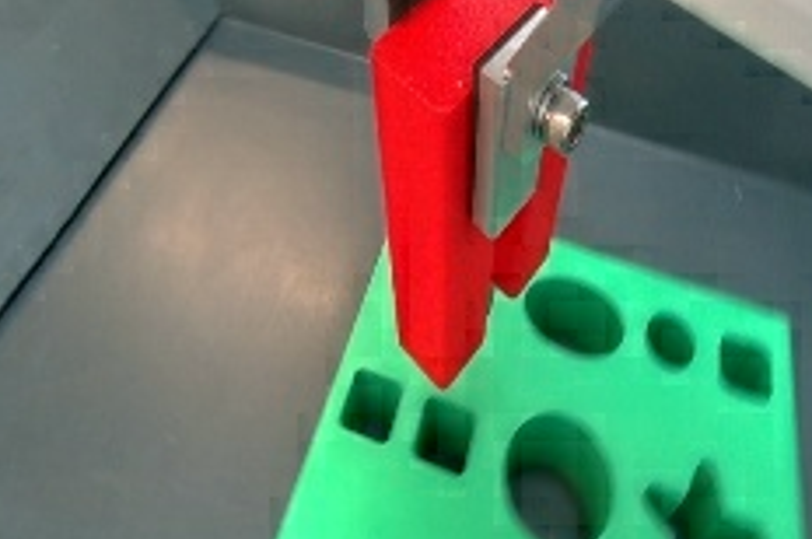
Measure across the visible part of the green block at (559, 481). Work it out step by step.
Actual span ≈ 24.3 cm
Edges: (299, 481), (799, 481)
Span in the image = 799 − 299 = 500 px
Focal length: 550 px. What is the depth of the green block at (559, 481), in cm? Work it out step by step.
Depth = focal length × actual span ÷ span in the image = 550 × 24.3 ÷ 500 = 26.7 cm
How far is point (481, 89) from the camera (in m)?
0.112
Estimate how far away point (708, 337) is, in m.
0.301
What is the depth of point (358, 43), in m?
0.483
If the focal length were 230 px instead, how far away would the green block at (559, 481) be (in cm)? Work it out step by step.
Depth = focal length × actual span ÷ span in the image = 230 × 24.3 ÷ 500 = 11.2 cm
